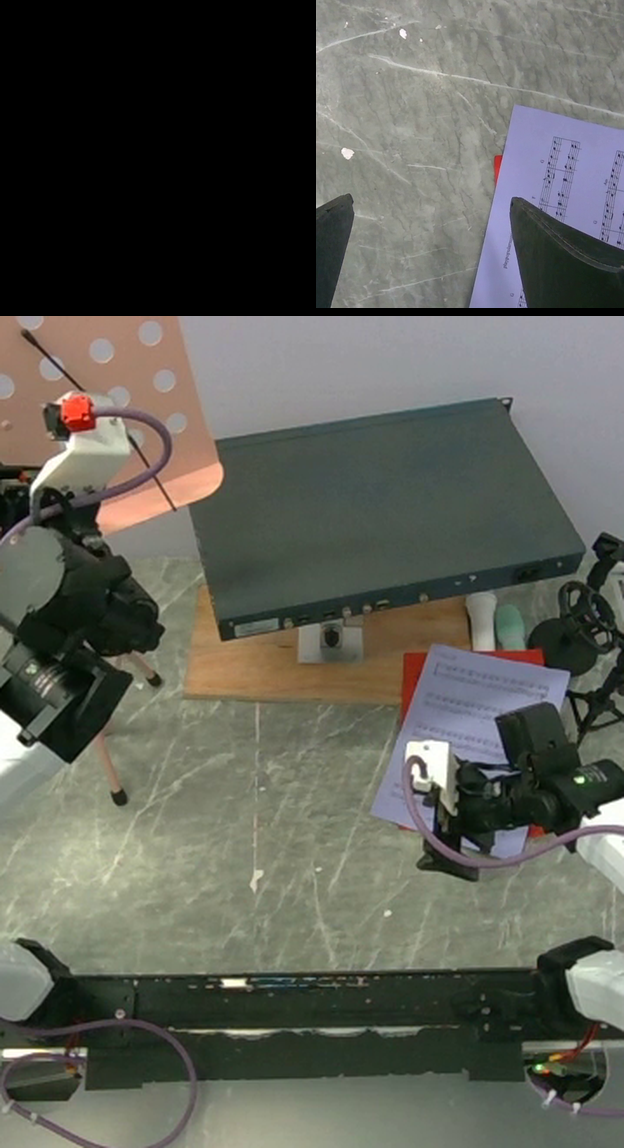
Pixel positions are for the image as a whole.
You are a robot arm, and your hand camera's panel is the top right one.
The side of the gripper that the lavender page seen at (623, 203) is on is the right.
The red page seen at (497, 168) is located 11 cm from the end effector's fingertips.
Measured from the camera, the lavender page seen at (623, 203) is 24 cm away.
